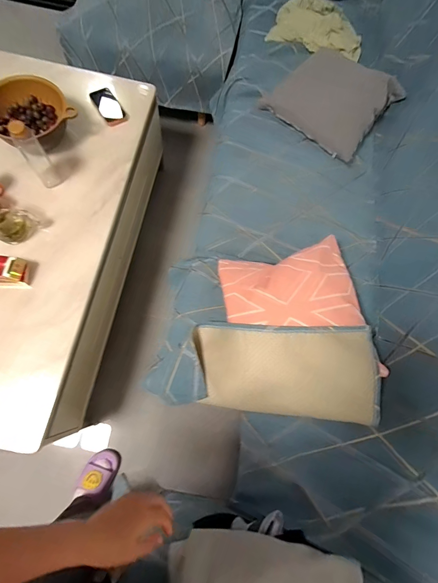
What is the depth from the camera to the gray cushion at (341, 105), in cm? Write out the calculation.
Opposite edges: (263, 97), (353, 157)
Actual size parallel to the image plane ≈ 37.3 cm
Size in the image = √((353 − 263)² + (157 − 97)²) = 108 px
Focal length ≈ 310 px
Depth = focal length × actual size ÷ size in the image = 310 × 37.3 ÷ 108 = 107.1 cm
